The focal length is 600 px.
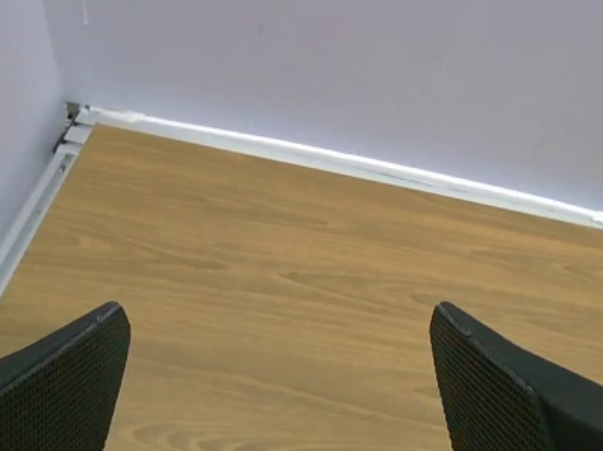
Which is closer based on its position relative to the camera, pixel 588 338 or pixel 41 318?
pixel 41 318

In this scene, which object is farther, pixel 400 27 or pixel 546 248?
pixel 546 248

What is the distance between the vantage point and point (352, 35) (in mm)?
561

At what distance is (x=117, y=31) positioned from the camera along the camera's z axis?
598mm

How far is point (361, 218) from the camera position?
0.610 meters

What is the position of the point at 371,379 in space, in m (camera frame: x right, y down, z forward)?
(0.059, 0.130, 0.497)

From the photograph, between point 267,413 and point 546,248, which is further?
point 546,248

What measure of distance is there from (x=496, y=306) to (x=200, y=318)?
0.911 ft

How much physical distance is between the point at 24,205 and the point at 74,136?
102mm

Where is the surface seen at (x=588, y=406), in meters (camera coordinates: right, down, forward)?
(0.040, 0.025, 0.081)

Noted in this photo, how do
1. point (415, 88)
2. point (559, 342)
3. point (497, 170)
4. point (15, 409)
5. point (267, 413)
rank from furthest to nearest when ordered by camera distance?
1. point (497, 170)
2. point (415, 88)
3. point (559, 342)
4. point (267, 413)
5. point (15, 409)

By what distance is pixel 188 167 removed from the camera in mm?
622

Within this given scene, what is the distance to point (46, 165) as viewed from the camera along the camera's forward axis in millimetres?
631

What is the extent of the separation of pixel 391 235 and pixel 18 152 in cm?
38.0

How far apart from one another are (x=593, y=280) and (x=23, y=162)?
1.930 feet

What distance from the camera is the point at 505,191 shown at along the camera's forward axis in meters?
0.664

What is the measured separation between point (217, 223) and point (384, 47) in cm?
23.1

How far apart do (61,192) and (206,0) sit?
231 millimetres

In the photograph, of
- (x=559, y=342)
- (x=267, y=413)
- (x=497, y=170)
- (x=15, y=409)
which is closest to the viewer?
(x=15, y=409)

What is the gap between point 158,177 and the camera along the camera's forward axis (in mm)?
607

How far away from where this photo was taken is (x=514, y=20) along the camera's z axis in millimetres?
525

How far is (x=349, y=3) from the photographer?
53.9 cm

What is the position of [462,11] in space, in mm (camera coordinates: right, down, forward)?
(142, -189, 527)
